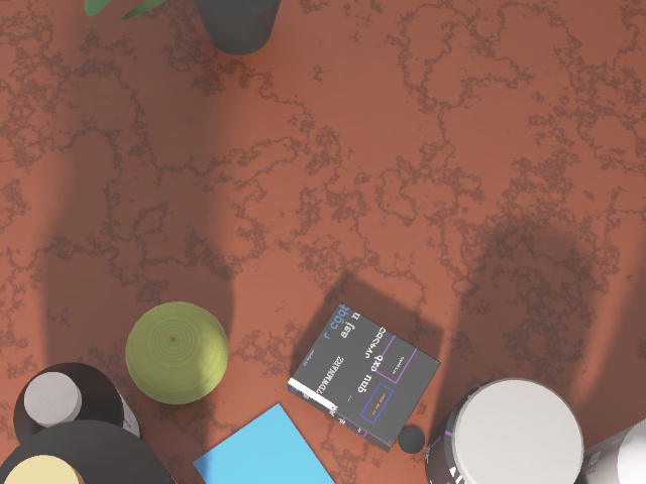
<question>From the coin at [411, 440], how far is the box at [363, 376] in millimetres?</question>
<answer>60 millimeters</answer>
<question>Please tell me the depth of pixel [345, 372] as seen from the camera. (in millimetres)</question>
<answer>689 millimeters</answer>
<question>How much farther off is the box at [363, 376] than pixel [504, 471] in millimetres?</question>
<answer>103 millimeters</answer>
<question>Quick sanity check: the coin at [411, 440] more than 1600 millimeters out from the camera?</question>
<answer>nope</answer>
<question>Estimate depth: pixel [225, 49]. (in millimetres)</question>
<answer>805 millimeters</answer>
